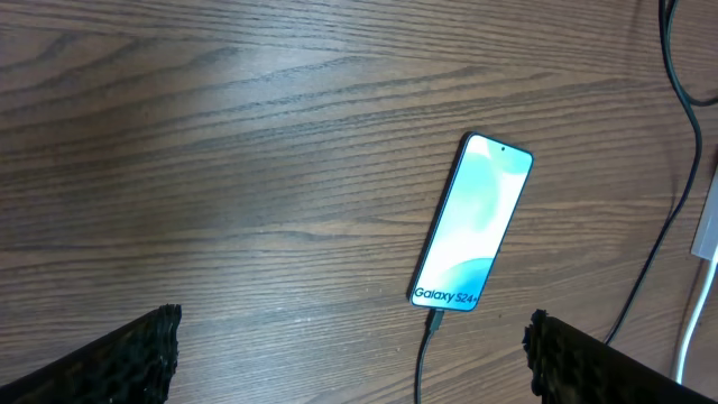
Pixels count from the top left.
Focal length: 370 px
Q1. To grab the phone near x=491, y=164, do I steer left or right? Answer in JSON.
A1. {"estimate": "right"}

